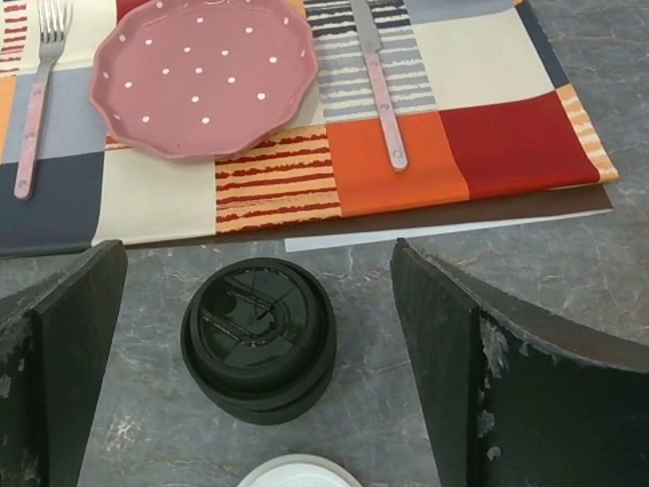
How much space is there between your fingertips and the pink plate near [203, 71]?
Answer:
Approx. 333 mm.
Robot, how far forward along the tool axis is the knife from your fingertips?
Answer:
Approx. 319 mm.
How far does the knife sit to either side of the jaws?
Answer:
Right: 97 mm.
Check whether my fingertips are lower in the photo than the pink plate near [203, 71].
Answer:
Yes.
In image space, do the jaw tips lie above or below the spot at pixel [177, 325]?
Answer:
Above.
